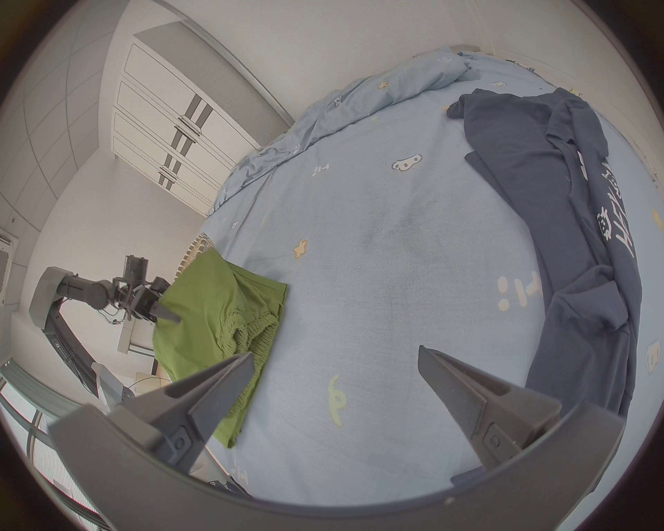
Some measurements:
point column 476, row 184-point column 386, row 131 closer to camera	point column 476, row 184
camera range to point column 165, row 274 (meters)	2.353
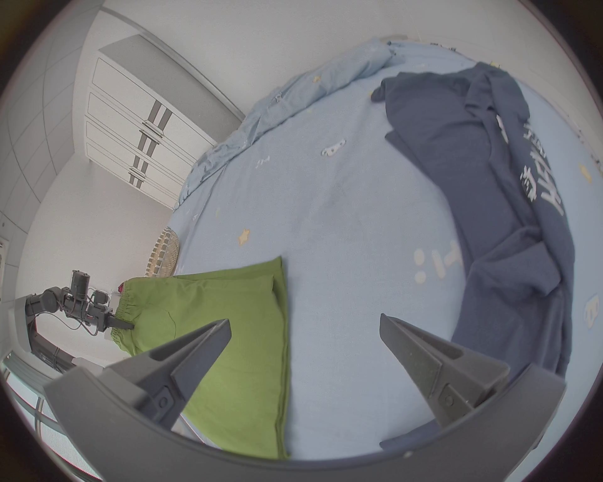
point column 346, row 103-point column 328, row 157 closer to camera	point column 328, row 157
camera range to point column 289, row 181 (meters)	0.304
